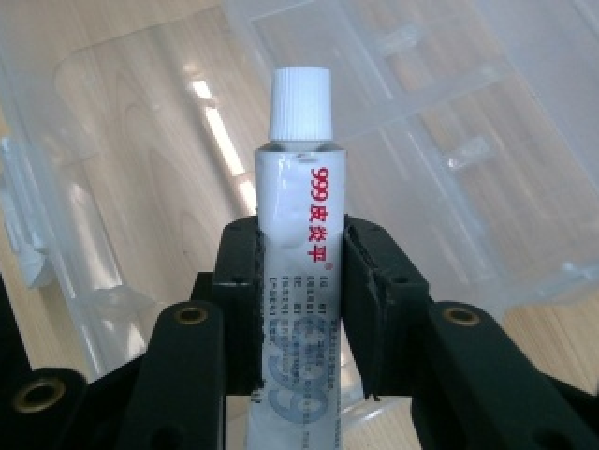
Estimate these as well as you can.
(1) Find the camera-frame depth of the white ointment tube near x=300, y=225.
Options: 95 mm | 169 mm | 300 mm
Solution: 95 mm
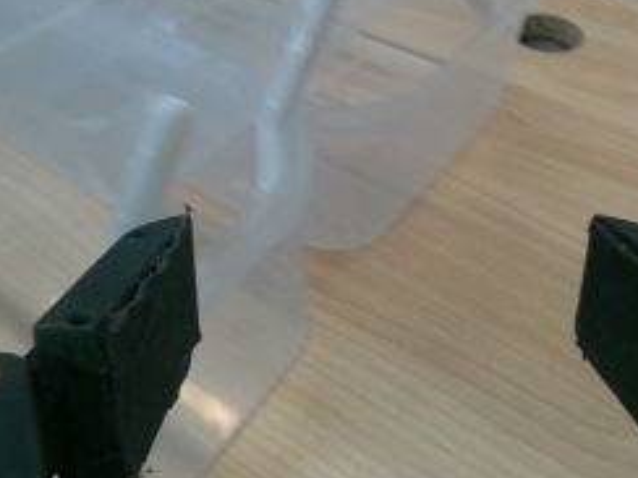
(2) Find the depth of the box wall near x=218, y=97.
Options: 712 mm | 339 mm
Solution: 339 mm
